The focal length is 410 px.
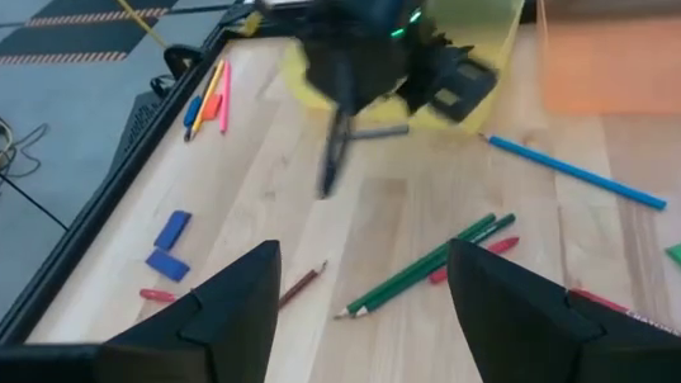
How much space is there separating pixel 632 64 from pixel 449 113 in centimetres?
28.7

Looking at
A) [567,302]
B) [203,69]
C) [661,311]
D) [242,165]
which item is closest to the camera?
[567,302]

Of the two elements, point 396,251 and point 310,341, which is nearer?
point 310,341

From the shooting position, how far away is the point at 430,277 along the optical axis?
35.9 centimetres

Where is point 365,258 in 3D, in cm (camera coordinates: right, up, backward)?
(2.3, -6.2, -38.5)

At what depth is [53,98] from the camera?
2.477m

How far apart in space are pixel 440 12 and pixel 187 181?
40.6 centimetres

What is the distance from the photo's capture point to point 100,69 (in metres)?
2.592

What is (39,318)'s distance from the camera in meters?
0.414

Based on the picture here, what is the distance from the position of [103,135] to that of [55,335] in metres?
2.028

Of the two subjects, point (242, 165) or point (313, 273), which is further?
point (242, 165)

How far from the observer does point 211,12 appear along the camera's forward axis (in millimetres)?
2836

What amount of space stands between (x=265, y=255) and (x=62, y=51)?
358.8 centimetres

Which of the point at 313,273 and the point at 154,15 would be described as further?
the point at 154,15

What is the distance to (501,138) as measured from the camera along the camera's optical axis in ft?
1.429

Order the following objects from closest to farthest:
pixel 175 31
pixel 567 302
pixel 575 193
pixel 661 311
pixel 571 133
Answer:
pixel 567 302 < pixel 661 311 < pixel 575 193 < pixel 571 133 < pixel 175 31

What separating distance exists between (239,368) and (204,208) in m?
0.419

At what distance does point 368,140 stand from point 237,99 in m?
0.221

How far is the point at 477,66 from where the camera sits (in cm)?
32.3

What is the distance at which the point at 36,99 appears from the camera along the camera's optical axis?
8.273ft

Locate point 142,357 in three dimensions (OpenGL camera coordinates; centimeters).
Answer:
(-2.0, -1.7, -4.1)

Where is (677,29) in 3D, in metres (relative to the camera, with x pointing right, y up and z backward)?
(0.390, 0.187, -0.480)

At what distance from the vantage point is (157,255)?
43.0 centimetres
